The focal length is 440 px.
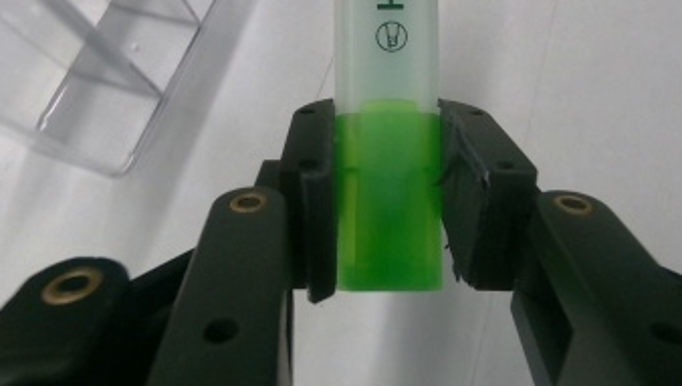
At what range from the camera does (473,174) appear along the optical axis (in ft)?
0.273

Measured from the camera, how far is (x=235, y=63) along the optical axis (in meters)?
0.210

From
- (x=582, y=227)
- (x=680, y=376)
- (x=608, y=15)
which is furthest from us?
(x=608, y=15)

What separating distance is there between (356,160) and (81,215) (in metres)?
0.161

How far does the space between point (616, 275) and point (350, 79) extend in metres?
0.060

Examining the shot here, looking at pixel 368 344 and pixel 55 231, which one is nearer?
pixel 368 344

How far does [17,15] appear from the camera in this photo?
9.40 inches

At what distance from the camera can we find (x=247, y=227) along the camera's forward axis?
7.3 centimetres

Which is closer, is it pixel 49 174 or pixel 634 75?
pixel 634 75

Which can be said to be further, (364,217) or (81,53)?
(81,53)

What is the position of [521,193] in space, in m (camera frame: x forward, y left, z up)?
(0.079, -0.033, 0.000)

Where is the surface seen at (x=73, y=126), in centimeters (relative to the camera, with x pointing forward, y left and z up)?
(21.4, 12.9, 3.2)

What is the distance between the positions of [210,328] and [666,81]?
0.204 meters

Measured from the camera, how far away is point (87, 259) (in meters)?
0.069

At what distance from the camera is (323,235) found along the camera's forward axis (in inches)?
3.27

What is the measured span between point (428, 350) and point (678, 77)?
0.153 m

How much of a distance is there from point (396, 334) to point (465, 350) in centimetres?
2.5

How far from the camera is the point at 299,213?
8.2 centimetres

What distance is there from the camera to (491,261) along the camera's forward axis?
8.5cm

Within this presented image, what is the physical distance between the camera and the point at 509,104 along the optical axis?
0.183 m

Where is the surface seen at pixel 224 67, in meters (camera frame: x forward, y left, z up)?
(0.211, 0.056, 0.060)

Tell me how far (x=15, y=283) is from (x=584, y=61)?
265 mm

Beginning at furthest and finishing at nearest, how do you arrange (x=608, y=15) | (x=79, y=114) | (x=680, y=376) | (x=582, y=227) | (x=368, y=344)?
(x=79, y=114)
(x=608, y=15)
(x=368, y=344)
(x=582, y=227)
(x=680, y=376)
